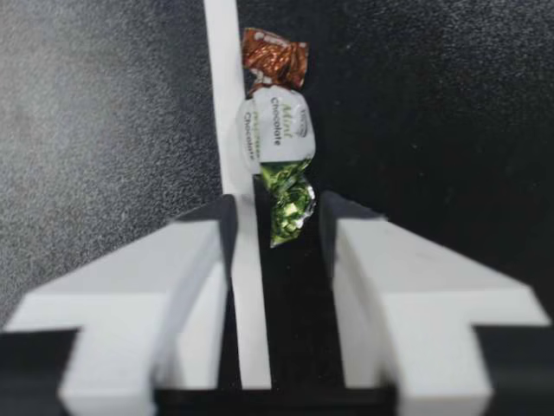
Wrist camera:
Tell me the distance between the camera and the surface at (x=279, y=55). Use cm. No need to be exact. Answer in a sentence.
From where the picture was taken, the surface at (x=279, y=55) is about 15 cm away.
Depth estimate for the surface at (x=278, y=268), please. Use cm. No need to be exact. Tell me briefly.
The surface at (x=278, y=268) sits 16 cm from the camera.
Where along the depth axis is the surface at (x=484, y=230), counting from the camera (cm)? No need to be exact. Answer in a sentence.
From where the picture was taken, the surface at (x=484, y=230) is about 16 cm away.
